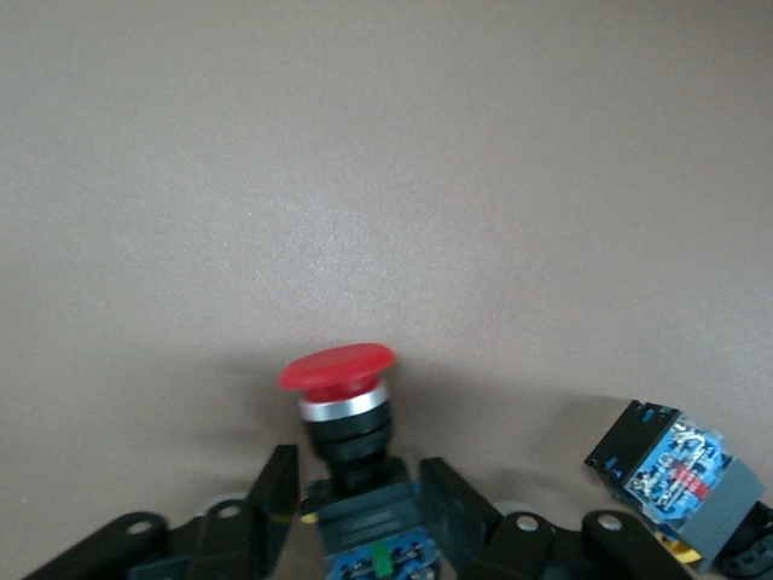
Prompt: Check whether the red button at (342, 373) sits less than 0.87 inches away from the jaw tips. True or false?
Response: false

